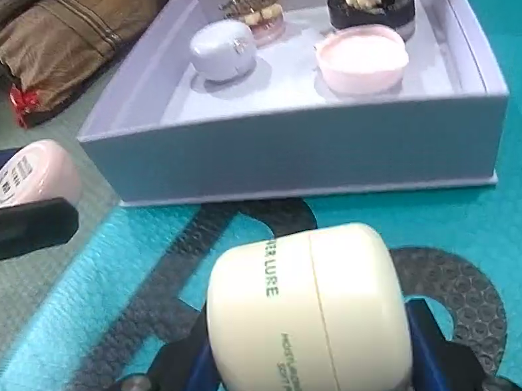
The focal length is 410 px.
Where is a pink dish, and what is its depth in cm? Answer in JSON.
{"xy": [364, 58], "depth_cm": 25.2}
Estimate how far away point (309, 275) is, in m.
0.105
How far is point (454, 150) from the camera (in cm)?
18.7
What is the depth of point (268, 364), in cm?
9.8
